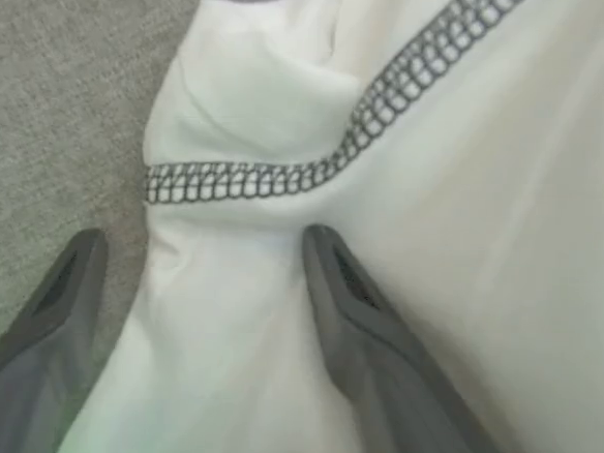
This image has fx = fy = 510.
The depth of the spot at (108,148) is 0.099 m.
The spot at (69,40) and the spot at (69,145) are 0.023 m apart.
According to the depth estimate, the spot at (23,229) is 0.093 m from the camera.
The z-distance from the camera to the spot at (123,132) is 0.099 m.
